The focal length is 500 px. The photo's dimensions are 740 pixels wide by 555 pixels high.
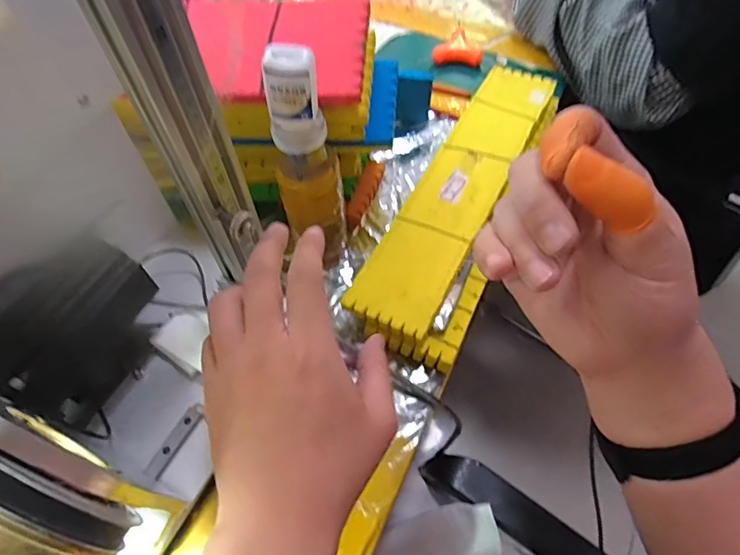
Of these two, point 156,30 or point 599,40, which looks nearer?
point 156,30

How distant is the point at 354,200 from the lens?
0.52m

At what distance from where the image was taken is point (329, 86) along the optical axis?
0.37 metres

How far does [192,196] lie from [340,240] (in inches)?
7.82

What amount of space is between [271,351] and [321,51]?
23.9 centimetres

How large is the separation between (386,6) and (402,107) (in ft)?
0.74

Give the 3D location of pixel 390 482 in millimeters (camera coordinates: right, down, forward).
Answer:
(16, 160, 393)

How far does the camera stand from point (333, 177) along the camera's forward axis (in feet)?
1.36

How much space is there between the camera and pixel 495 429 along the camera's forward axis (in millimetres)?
1061

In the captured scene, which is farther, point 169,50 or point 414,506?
point 414,506

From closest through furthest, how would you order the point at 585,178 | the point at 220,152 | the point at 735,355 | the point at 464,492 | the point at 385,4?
the point at 585,178 → the point at 220,152 → the point at 464,492 → the point at 385,4 → the point at 735,355

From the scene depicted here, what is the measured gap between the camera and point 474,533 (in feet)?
1.53

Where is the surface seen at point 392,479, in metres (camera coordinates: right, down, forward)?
(0.018, 0.159, 0.395)

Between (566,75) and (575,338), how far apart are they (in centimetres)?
48.8

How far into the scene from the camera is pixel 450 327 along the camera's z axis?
434 mm

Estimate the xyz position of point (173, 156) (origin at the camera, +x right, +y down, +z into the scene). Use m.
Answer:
(-0.111, -0.068, 0.285)

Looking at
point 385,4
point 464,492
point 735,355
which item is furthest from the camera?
point 735,355

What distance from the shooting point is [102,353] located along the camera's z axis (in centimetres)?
41.9

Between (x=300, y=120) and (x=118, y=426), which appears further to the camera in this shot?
(x=118, y=426)

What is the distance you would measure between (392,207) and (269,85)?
226mm

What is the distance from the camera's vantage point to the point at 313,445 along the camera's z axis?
24.4 centimetres

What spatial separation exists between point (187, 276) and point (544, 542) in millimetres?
419

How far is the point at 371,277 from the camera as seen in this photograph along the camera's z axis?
0.43 m
